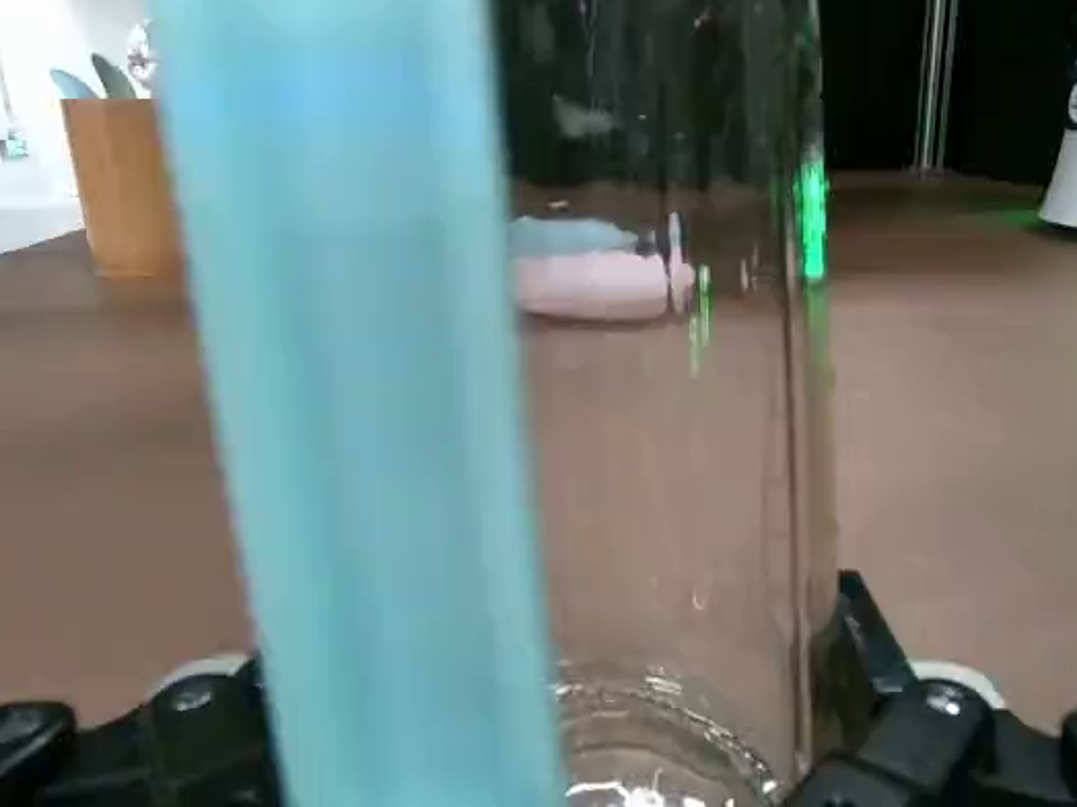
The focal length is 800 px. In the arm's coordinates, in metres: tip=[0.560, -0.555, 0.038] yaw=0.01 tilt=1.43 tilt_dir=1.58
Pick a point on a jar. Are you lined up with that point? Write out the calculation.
Jar: at (659, 334)
Spot straight below the gripper: (607, 747)
Offset right in the image ≈ 0.013 m
Offset up in the image ≈ -0.032 m (measured in the arm's xy plane; from this camera angle, the point appears above the landing spot)
Image right, in the arm's axes = (cos(yaw), sin(yaw)) = (cos(0.01), sin(0.01)) = (1.000, 0.010)
Image up, in the arm's axes = (-sin(yaw), cos(yaw)) = (-0.010, 1.000)
Move = offset right * image right + offset up * image up = 0.013 * (1.000, 0.010) + (-0.032) * (-0.010, 1.000) = (0.013, -0.032) m
New position = tip + move = (0.560, -0.555) + (0.013, -0.032) = (0.573, -0.587) m
Length of the move = sqrt(0.013^2 + (-0.032)^2) = 0.035 m
Lined up (within 0.02 m)? 0.035 >= 0.02, so no
